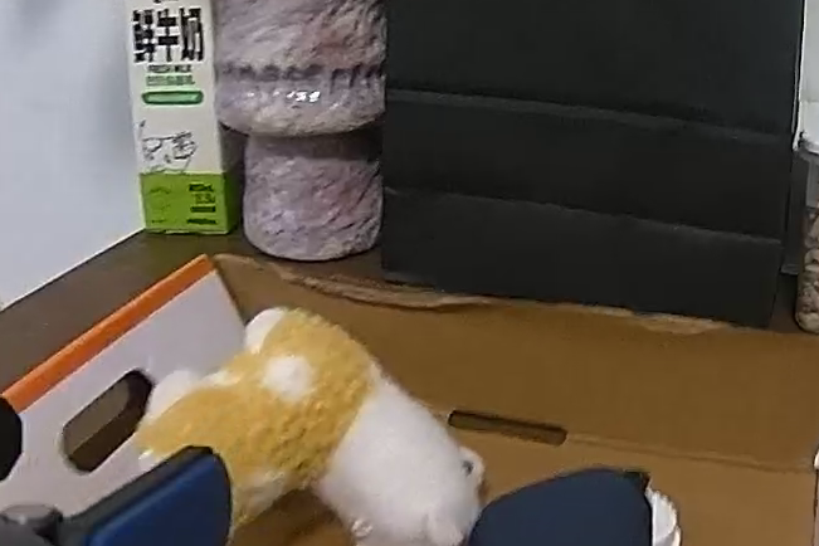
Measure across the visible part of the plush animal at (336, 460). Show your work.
Physical size ≈ 11.3 cm
Opposite edges: (209, 374), (462, 545)
Apparent size = √((462 - 209)² + (545 - 374)²) = 305 px
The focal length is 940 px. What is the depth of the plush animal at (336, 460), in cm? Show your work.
Distance from the camera = focal length × physical size / apparent size = 940 × 11.3 / 305 = 34.8 cm
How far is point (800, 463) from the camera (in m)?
0.417
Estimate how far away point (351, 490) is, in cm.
33.5
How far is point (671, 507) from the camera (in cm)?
37.0
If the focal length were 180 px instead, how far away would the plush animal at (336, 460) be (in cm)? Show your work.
Distance from the camera = focal length × physical size / apparent size = 180 × 11.3 / 305 = 6.7 cm
